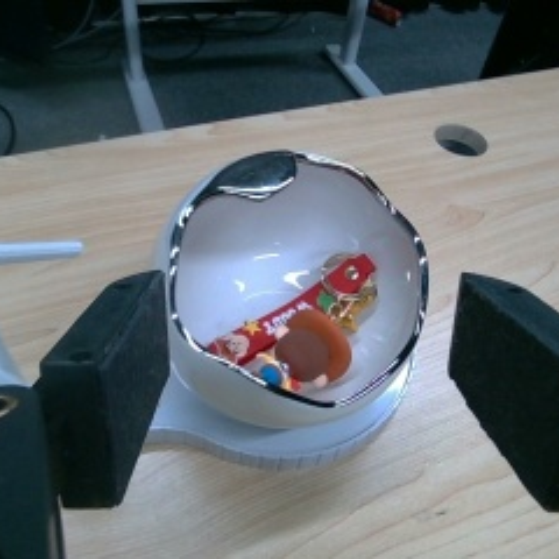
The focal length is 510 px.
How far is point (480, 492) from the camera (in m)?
0.263
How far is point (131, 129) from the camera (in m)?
1.507
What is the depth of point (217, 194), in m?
0.218
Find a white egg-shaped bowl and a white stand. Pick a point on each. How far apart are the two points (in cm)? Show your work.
White egg-shaped bowl: pixel (289, 208), depth ≈ 27.6 cm
White stand: pixel (343, 52), depth ≈ 178.1 cm
Difference in the image plane ≈ 81.1 cm
Depth difference = 178.1 - 27.6 = 150.5 cm
Total distance = √(difference in the image plane² + depth difference²) = √(81.1² + 150.5²) = 171.0 cm
